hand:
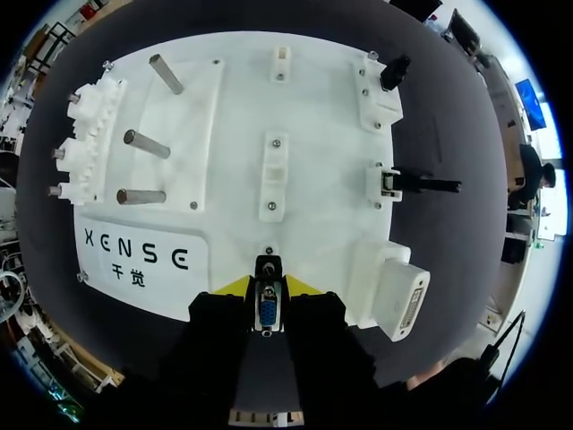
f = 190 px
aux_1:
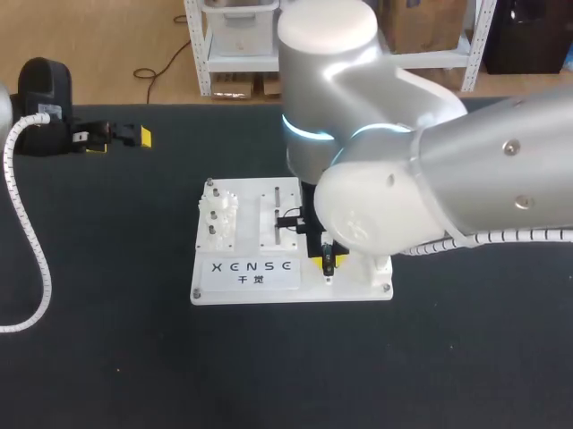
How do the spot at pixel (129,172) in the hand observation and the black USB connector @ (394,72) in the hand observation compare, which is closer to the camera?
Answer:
The black USB connector @ (394,72) in the hand observation
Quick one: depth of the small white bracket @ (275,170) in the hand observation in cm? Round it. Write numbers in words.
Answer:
Twelve centimetres
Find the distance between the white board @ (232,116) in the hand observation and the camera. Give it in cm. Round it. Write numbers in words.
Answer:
Twelve centimetres
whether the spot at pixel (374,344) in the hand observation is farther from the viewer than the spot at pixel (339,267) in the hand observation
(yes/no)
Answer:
Yes
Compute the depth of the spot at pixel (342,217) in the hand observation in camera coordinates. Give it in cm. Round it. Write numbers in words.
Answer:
Thirteen centimetres
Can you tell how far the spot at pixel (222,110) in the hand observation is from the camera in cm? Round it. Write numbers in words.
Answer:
Twelve centimetres
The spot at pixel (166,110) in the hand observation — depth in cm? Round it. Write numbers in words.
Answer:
Eleven centimetres
